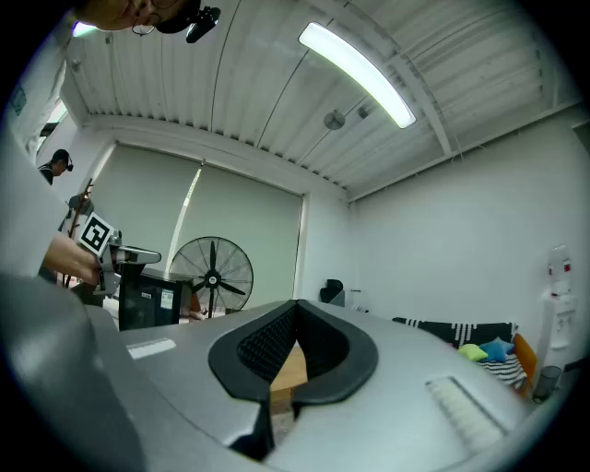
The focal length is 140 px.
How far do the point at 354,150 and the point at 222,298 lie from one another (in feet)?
7.90

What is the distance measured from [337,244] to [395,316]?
1440 millimetres

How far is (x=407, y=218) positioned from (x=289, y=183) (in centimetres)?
192.3

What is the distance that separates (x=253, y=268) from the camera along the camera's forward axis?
180.9 cm

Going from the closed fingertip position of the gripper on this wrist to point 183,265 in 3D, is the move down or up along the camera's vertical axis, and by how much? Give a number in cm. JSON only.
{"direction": "down", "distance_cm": 24.1}

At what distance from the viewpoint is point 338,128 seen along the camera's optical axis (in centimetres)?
111.4

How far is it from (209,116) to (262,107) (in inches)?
28.84

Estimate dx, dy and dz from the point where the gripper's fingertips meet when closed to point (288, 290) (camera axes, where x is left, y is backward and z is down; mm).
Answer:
(132, -1876, 829)

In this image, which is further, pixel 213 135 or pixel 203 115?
pixel 213 135

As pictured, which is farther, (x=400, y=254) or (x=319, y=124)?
(x=400, y=254)

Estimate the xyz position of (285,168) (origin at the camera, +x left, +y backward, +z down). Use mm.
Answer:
(187, -2040, -984)

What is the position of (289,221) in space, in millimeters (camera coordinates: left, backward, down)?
(121, -2248, -165)

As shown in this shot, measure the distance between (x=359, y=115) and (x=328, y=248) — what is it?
6.255 feet

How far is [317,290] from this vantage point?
1.99m

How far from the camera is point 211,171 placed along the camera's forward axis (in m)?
1.76

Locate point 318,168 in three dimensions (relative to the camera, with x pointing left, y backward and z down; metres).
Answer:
(-0.355, -2.214, -1.072)

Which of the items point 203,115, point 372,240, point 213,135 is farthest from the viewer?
point 372,240

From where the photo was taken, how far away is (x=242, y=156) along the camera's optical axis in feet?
5.72

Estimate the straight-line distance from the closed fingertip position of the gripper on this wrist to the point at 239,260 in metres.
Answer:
1.29

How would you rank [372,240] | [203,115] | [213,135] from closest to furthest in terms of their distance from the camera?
[203,115] < [213,135] < [372,240]

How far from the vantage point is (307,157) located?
2.00 meters

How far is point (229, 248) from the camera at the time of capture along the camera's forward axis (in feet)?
4.00

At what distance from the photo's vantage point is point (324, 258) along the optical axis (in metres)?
2.17

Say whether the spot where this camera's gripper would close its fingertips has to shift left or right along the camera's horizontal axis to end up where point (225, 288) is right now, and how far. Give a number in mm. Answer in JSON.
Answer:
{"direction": "left", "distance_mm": 646}

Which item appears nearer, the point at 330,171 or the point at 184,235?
the point at 184,235

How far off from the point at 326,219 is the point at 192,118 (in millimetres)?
2572

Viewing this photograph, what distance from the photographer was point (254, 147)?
1.85m
